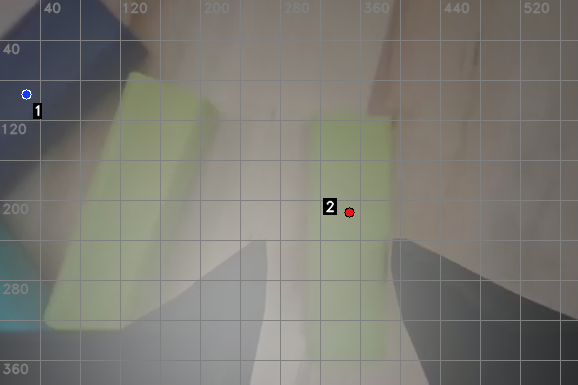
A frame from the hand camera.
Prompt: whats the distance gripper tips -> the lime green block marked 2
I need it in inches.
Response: 0.7 in

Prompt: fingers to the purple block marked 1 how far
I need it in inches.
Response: 3.8 in

